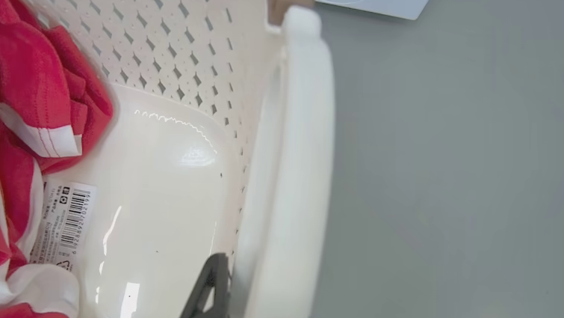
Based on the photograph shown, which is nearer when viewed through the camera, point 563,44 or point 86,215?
point 86,215

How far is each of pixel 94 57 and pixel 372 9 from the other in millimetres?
162

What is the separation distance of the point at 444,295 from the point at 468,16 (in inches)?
6.66

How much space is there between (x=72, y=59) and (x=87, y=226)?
8.9 centimetres

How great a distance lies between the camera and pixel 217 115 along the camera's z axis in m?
0.190

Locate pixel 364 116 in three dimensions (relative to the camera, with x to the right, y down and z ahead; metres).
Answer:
(0.048, -0.024, 0.228)

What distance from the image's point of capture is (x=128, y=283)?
0.614 ft

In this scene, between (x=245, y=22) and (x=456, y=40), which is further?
(x=456, y=40)

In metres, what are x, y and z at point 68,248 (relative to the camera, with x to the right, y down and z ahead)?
(-0.116, 0.049, 0.185)

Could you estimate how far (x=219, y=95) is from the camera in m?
0.173

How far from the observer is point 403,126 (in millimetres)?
228

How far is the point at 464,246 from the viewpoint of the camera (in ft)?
0.692

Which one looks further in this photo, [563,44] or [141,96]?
[563,44]

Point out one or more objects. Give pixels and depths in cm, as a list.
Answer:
- barcode label (63, 221): 18.8 cm

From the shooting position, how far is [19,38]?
0.162m

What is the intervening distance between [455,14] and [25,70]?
0.806 ft

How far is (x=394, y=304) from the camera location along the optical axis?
0.201 m

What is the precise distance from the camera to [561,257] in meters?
0.211
